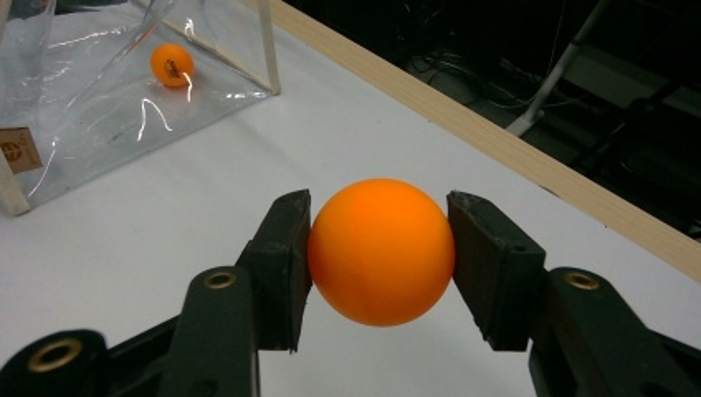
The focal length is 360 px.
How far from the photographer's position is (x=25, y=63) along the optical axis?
350 millimetres

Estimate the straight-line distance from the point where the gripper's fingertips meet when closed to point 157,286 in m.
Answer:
0.185

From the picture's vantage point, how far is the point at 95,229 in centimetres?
25.1

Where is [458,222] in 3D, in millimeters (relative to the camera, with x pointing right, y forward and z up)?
(28, 92, -6)

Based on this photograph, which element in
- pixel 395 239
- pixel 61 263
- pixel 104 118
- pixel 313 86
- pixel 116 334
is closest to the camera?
pixel 395 239

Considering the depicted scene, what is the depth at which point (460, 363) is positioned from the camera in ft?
0.750

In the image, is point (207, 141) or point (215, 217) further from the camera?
point (207, 141)

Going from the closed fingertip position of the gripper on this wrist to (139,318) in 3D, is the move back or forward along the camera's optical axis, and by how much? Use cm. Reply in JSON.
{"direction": "forward", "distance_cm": 10.5}

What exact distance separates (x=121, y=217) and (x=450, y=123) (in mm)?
357

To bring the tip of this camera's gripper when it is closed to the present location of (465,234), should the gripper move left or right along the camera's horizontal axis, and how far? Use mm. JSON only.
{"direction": "right", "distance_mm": 19}

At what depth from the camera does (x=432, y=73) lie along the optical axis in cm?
173.4

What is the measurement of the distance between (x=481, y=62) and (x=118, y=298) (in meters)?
1.736

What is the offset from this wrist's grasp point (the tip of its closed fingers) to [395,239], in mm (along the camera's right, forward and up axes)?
(2, -30, -1)

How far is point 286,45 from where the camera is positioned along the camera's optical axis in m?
0.462

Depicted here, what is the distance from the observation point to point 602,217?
367mm

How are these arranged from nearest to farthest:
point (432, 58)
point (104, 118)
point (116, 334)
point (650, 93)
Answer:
point (116, 334) → point (104, 118) → point (650, 93) → point (432, 58)

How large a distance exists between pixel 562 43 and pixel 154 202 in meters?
1.704

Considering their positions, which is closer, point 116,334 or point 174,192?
point 116,334

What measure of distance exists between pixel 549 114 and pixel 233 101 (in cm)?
165.1

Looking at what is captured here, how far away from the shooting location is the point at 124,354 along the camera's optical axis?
6.1cm

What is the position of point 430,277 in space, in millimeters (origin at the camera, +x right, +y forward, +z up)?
(19, 84, -18)

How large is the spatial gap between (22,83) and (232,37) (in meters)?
0.220

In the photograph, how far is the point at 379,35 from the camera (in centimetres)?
159.2

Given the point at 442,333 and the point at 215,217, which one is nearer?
the point at 442,333

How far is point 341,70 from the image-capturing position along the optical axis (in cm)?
44.1

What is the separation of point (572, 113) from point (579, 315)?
192.4 centimetres

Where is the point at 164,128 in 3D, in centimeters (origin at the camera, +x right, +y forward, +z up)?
(-17.0, 32.8, 6.5)
